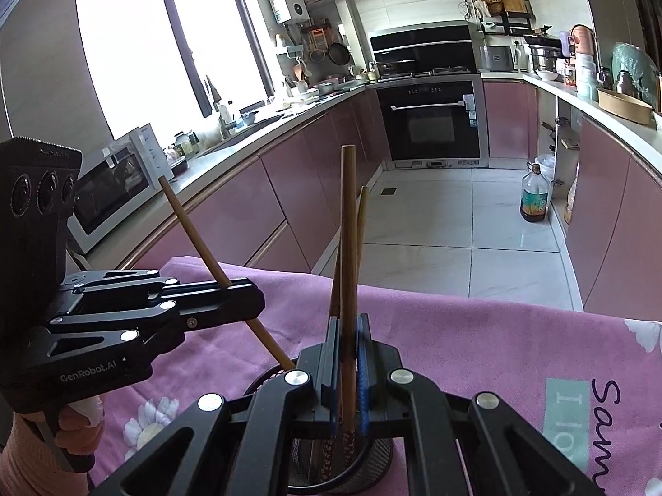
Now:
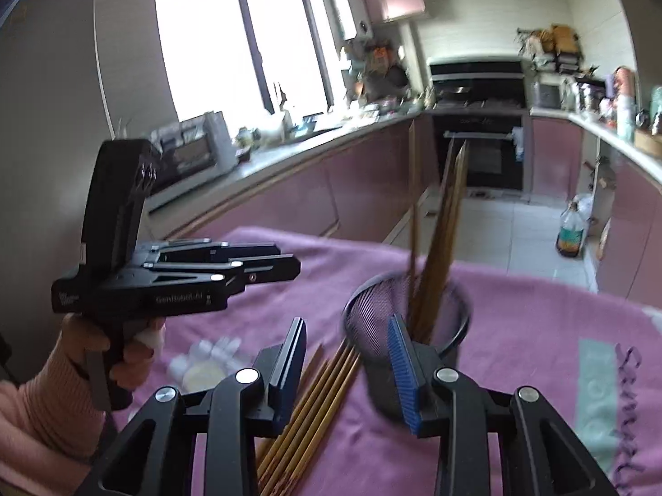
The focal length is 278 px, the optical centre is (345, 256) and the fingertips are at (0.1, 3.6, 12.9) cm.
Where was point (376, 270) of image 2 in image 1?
[304, 305]
